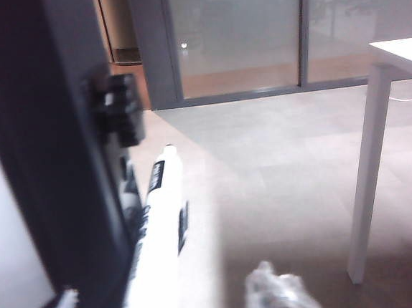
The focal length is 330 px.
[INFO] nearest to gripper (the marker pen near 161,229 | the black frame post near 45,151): the marker pen
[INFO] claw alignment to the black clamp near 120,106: 0.5 inches left / 1.8 inches up
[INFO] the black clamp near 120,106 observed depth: 3.7 inches
